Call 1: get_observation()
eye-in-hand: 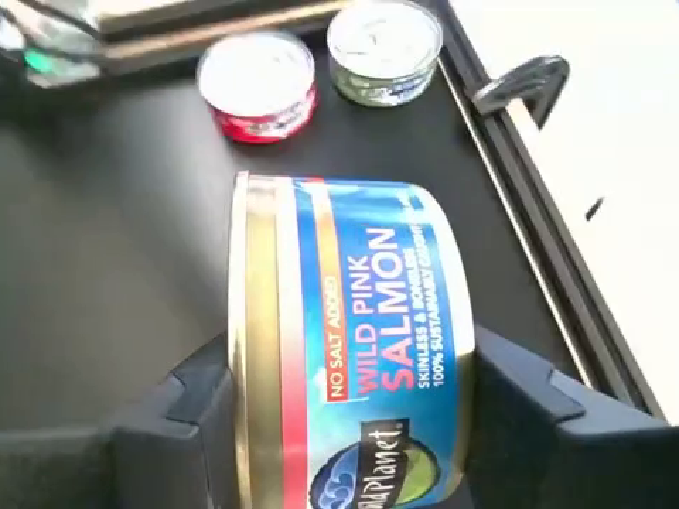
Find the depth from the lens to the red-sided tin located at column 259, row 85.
Around 0.333 m
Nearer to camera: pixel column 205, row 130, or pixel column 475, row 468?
Pixel column 475, row 468
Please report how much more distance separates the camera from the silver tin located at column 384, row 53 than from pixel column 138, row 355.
Around 0.063 m
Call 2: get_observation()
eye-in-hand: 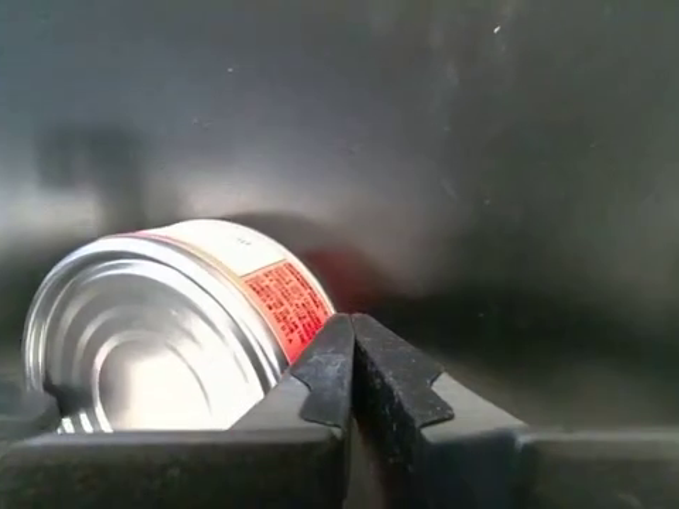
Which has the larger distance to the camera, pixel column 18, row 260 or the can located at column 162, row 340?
Pixel column 18, row 260
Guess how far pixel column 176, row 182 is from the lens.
Around 0.136 m
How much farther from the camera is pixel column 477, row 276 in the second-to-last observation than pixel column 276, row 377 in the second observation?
0.210 m
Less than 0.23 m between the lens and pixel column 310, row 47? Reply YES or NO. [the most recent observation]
YES
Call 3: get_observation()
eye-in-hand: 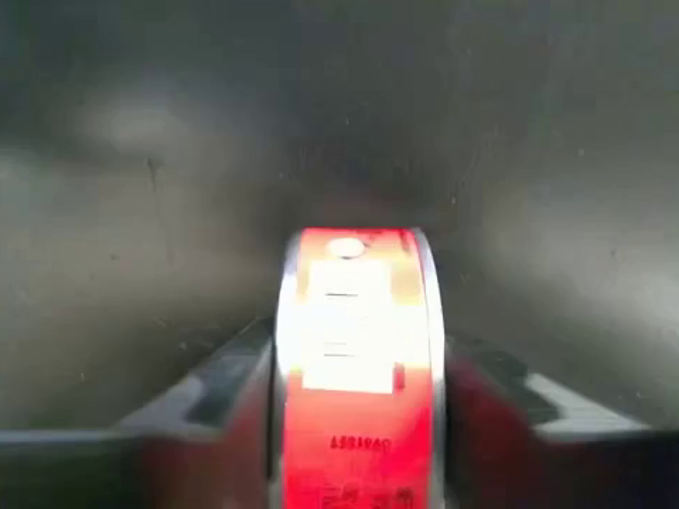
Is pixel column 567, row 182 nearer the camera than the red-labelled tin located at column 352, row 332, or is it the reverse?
The red-labelled tin located at column 352, row 332
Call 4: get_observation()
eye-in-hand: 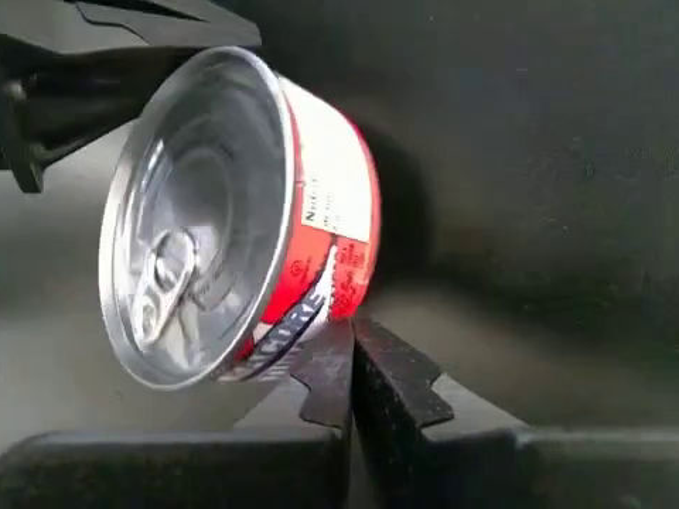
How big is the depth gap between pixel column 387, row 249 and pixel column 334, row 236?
Around 0.039 m
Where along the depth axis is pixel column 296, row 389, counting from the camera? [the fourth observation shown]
Around 0.068 m
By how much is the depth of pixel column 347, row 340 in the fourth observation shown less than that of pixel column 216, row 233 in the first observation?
0.234 m
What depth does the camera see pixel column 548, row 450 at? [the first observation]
Around 0.063 m
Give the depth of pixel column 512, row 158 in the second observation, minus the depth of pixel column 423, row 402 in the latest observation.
0.039 m
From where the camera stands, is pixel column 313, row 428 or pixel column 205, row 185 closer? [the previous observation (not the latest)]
Pixel column 313, row 428
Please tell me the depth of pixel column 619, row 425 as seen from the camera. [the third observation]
Around 0.061 m
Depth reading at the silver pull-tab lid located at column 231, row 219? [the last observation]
Around 0.115 m
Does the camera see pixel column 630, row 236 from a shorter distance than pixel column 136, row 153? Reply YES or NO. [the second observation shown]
YES
